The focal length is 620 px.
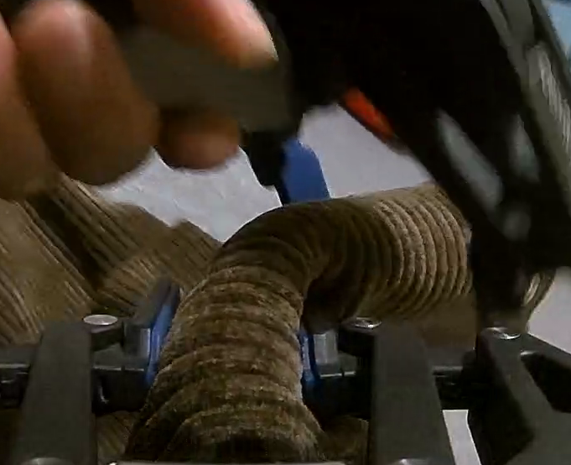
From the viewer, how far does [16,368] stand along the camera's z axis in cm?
8.7

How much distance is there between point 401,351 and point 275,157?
0.391ft

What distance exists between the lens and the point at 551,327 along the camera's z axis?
0.839 meters

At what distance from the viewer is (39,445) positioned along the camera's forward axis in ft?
0.211

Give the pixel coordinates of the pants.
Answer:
(239, 371)

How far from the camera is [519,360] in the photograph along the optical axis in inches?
3.46

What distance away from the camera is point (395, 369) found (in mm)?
87

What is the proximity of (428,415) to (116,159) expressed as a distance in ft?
0.248

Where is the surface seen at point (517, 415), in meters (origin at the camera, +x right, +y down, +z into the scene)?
(0.029, 0.024, 0.074)

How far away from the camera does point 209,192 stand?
1.857ft

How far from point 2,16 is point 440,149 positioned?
0.087m

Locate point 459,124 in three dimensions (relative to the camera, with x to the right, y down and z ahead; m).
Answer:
(0.035, -0.021, 0.121)

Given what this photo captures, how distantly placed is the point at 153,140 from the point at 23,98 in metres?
0.029

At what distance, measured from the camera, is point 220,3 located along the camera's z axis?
10.0cm

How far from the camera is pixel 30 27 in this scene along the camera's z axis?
97 millimetres
